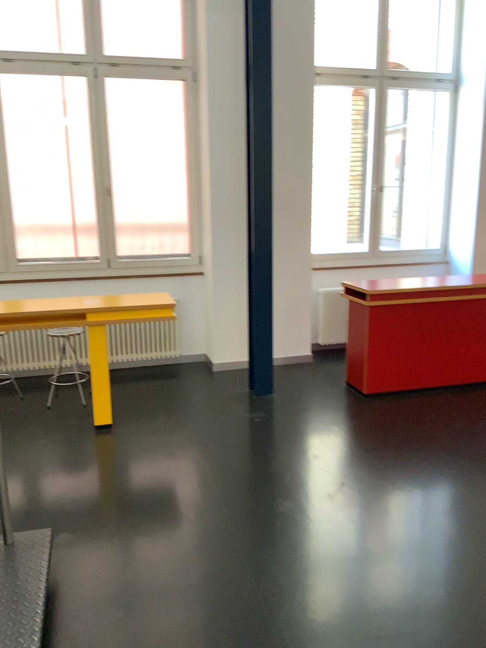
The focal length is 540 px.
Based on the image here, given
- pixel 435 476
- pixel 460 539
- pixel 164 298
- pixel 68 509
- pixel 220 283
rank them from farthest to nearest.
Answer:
pixel 220 283 → pixel 164 298 → pixel 435 476 → pixel 68 509 → pixel 460 539

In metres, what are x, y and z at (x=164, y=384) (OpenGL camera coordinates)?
(-0.68, -0.59, -4.71)

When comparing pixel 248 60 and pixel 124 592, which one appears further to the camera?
pixel 248 60

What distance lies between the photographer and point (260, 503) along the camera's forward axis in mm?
2854

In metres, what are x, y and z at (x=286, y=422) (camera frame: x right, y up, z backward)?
(0.32, -0.76, -3.88)

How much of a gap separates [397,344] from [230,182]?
203cm

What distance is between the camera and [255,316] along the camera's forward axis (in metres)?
4.37

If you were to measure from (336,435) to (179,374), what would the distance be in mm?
1810

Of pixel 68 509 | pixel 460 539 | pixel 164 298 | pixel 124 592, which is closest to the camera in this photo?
pixel 124 592

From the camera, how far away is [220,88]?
4734mm

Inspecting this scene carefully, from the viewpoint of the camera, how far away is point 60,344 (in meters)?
4.27

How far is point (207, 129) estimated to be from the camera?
484 cm

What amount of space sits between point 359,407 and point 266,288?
1178 mm

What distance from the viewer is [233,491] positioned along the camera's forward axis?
9.76ft

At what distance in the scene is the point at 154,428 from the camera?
3.81 m

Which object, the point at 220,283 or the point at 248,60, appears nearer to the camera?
the point at 248,60

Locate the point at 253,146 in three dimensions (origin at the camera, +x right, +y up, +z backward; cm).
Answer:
(9, 131, -415)

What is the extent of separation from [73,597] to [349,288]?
10.5 feet

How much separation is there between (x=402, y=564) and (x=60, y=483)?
1.87m

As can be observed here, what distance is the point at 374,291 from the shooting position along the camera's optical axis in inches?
178

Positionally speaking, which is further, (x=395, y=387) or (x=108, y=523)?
(x=395, y=387)

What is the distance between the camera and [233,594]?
86.7 inches

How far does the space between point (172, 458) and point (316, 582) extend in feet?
4.41
